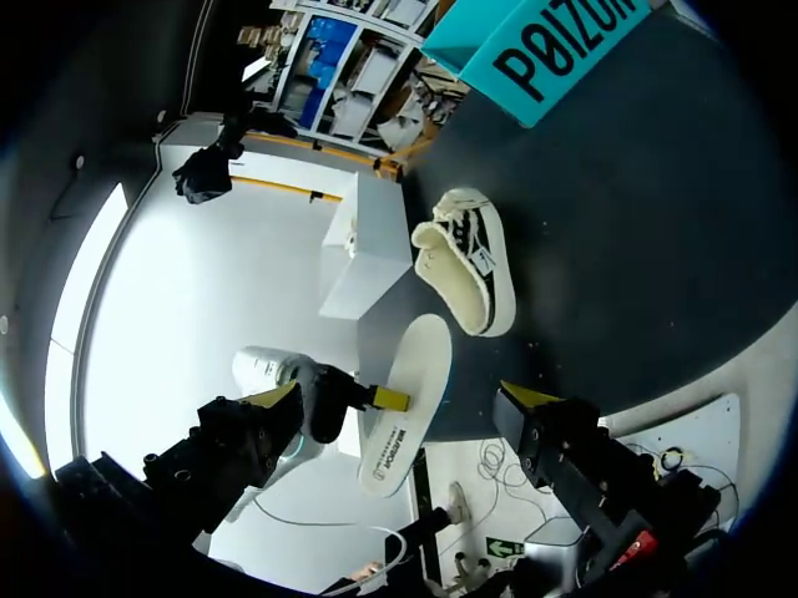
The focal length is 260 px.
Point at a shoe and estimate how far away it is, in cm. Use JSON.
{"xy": [468, 263], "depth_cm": 32.6}
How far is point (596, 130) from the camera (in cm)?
22.1
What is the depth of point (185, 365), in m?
1.170
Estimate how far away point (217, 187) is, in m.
1.161
